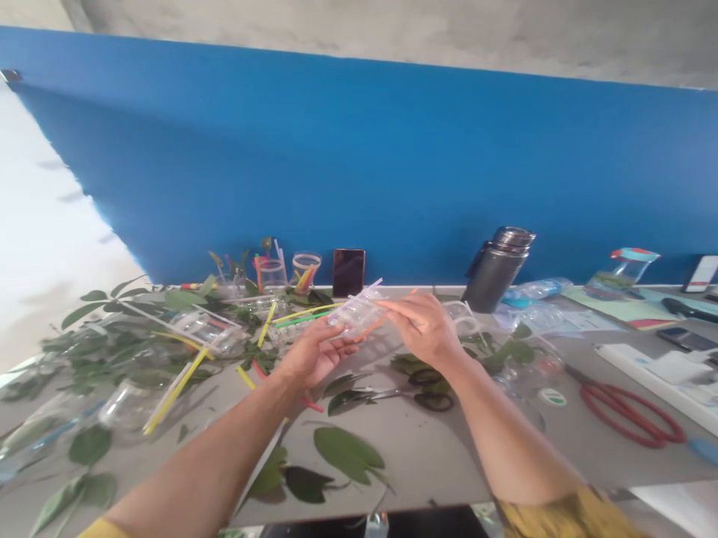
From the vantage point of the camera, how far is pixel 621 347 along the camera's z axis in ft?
1.514

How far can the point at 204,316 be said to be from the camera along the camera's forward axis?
0.422 m

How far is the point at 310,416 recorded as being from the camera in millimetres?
319

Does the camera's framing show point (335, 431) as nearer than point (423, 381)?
Yes

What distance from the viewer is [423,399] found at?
351mm

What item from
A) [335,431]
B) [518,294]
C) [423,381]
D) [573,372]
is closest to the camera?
[335,431]

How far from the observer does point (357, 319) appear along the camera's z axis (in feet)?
1.212

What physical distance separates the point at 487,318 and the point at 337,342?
0.389 meters

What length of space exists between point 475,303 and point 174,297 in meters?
0.642

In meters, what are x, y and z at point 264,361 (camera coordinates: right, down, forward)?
(-0.161, 0.211, 0.403)

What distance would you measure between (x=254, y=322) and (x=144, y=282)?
35.0 cm

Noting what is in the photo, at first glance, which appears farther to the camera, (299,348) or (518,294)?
(518,294)

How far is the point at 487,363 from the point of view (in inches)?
16.20

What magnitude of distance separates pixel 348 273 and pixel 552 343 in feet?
1.796

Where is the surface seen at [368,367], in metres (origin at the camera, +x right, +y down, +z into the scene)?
(0.015, 0.224, 0.406)

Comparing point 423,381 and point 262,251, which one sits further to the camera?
point 262,251

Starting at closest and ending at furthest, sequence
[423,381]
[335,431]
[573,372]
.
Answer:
[335,431], [423,381], [573,372]

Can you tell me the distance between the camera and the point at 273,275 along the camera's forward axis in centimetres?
60.2

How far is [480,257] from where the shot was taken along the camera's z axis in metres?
0.542

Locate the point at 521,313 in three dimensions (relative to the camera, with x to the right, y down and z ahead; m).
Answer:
(0.376, 0.137, 0.555)

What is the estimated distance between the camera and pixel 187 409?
1.036 ft

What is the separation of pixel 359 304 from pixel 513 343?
294 millimetres

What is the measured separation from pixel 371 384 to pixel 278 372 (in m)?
0.151
